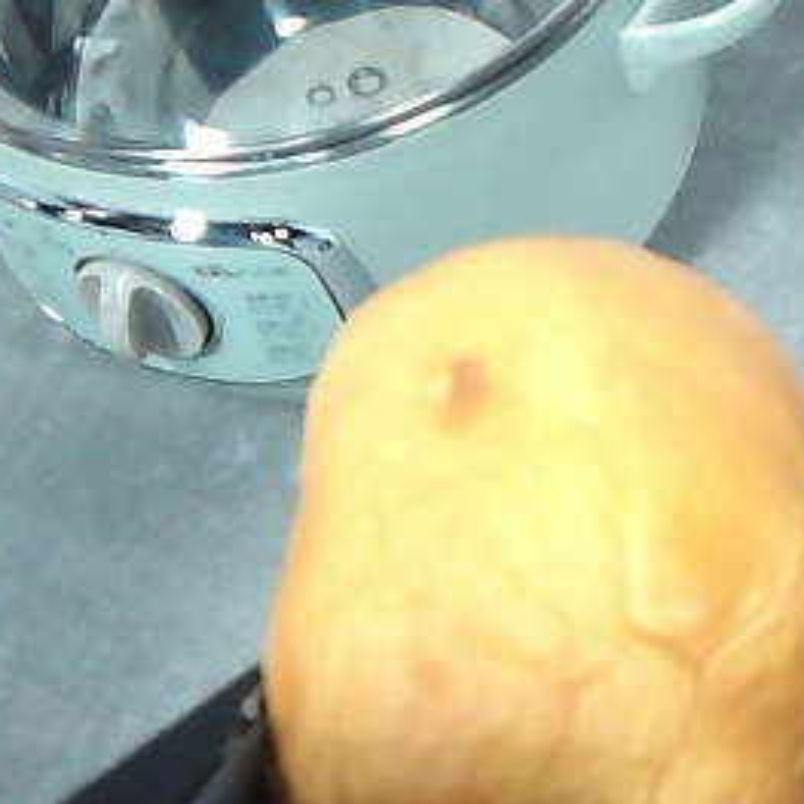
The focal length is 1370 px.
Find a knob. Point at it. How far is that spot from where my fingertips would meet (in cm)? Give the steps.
Where the fingertips would meet: at (573, 701), depth ≈ 13.4 cm
Knob: at (145, 316), depth ≈ 38.4 cm
Forward = object depth - fingertip depth = 38.4 - 13.4 = 25.0 cm
Right of the fingertips ≈ -11.9 cm
Down from the fingertips ≈ -5.9 cm
Total distance = √(forward² + right² + down²) = √(25.0² + (-11.9)² + (-5.9)²) = 28.3 cm
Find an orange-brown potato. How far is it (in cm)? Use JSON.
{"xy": [560, 655], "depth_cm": 9.6}
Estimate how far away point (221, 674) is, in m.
0.424
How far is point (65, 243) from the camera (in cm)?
37.7
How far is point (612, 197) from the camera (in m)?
0.417
